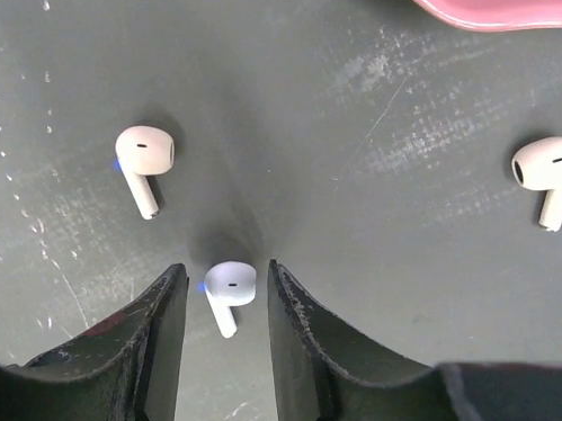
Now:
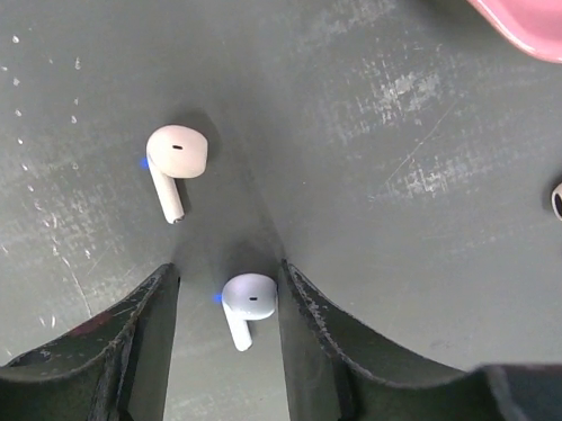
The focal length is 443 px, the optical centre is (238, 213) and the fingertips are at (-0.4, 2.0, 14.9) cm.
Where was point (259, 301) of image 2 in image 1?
[239, 286]
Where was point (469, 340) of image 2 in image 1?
[449, 314]
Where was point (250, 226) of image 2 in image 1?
[224, 216]
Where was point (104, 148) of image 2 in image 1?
[79, 153]
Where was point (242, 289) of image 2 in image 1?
[222, 276]
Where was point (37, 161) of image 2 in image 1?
[20, 171]
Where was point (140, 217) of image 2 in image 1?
[119, 216]
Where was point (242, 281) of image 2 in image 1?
[221, 269]
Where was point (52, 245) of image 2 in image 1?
[41, 249]
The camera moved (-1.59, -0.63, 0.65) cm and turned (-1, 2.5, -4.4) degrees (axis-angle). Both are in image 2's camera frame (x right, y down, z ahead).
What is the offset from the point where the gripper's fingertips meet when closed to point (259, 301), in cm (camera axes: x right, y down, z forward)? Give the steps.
Match in image 1: (239, 286)
Lens distortion: small
Corrected for the turn = (239, 286) rotated by (1, -2.5, 4.4) degrees = (214, 277)
Parallax in x = 214 − 259 = -45 px
Pixels from centre = 214 − 238 = -24 px
Depth = (focal length × move right − pixels from centre × move ahead) ÷ parallax = (443 × (-1.59) − (-24) × 0.65) ÷ (-45) = (-704.37 − (-15.6)) ÷ (-45) = -688.77 ÷ (-45) = 15.3 cm
Right of the camera = (x − centre x) × depth ÷ focal length = (259 − 238) × 15.3 ÷ 443 = 0.7 cm
Down from the camera = (y − centre y) × depth ÷ focal length = (301 − 213) × 15.3 ÷ 443 = 3.0 cm
Offset = (right, down, depth) − fingertips = (0.7, 3.0, 15.3) − (-0.4, 2.0, 14.9) = (1.1, 1.0, 0.4) cm
Between the fingers? yes
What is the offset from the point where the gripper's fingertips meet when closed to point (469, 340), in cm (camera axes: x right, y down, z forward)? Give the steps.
Match in image 1: (449, 314)
Lens distortion: small
Corrected for the turn = (449, 314) rotated by (1, -2.5, 4.4) degrees = (417, 319)
Parallax in x = 417 − 469 = -52 px
Pixels from centre = 417 − 238 = 179 px
Depth = (focal length × move right − pixels from centre × move ahead) ÷ parallax = (443 × (-1.59) − 179 × 0.65) ÷ (-52) = (-704.37 − 116.35) ÷ (-52) = -820.72 ÷ (-52) = 15.8 cm
Right of the camera = (x − centre x) × depth ÷ focal length = (469 − 238) × 15.8 ÷ 443 = 8.2 cm
Down from the camera = (y − centre y) × depth ÷ focal length = (340 − 213) × 15.8 ÷ 443 = 4.5 cm
Offset = (right, down, depth) − fingertips = (8.2, 4.5, 15.8) − (-0.4, 2.0, 14.9) = (8.6, 2.5, 0.9) cm
Between the fingers? no
